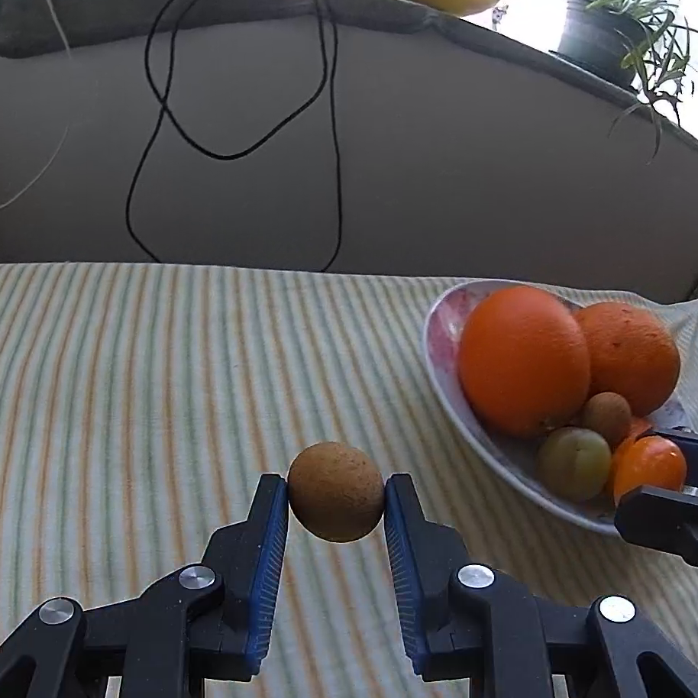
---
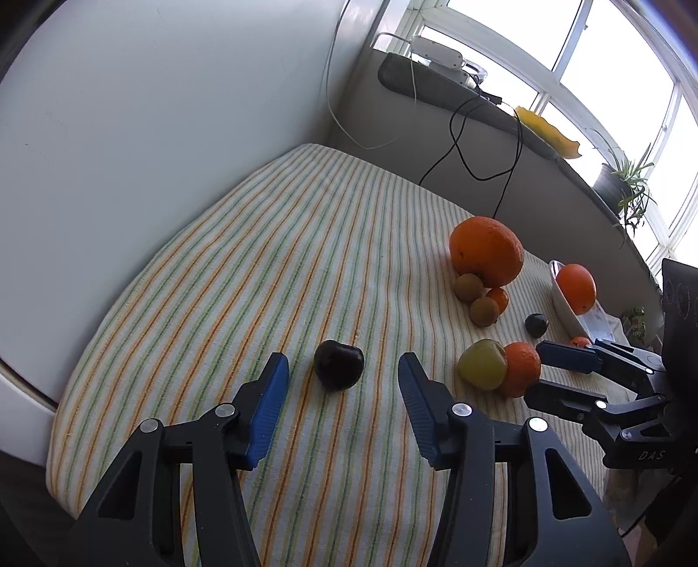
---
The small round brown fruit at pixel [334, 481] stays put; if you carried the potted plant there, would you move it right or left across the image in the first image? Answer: left
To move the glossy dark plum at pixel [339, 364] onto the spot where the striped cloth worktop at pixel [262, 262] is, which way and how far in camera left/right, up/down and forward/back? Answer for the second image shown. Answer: left 0.051 m, up 0.053 m, forward 0.049 m
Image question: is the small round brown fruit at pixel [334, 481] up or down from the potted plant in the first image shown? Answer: down
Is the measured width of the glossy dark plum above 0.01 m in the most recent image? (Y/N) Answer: Y
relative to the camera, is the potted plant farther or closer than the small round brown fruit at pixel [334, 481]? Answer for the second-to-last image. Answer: farther
